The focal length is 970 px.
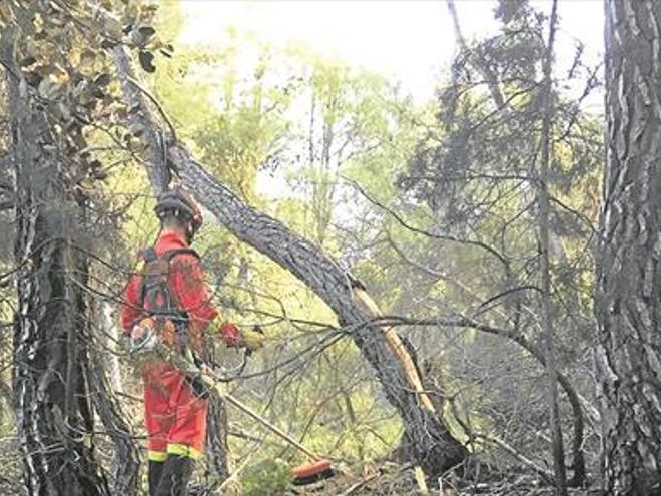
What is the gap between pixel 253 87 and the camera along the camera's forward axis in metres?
18.7

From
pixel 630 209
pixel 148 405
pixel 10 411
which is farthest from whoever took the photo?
pixel 10 411

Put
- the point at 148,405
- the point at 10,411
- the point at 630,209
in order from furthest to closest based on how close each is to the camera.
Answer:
the point at 10,411 > the point at 148,405 > the point at 630,209

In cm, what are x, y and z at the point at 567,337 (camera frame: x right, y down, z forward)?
(118, 44, 481)

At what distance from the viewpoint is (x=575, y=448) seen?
5030mm

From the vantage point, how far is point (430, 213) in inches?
298

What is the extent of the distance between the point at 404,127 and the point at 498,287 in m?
15.4

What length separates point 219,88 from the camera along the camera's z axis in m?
17.0

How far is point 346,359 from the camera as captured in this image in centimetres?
557

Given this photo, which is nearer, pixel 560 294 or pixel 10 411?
pixel 560 294

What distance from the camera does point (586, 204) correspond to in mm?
5195

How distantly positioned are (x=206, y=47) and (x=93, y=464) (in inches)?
496

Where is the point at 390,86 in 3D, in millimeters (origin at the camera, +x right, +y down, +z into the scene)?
(1387, -3750, 22583)

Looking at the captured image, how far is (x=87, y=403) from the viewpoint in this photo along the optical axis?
4.85 meters

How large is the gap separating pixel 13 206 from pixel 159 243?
764 mm

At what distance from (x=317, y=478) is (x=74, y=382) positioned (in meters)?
1.84

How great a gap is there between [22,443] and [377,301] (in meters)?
2.87

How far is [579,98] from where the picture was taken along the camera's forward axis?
4.59 m

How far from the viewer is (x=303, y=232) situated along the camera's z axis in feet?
46.9

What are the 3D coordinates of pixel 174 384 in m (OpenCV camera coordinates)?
(-0.76, 0.67, 4.79)

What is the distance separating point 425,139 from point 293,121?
14.5 meters

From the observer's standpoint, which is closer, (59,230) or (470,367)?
(59,230)

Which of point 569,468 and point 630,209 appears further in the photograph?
point 569,468
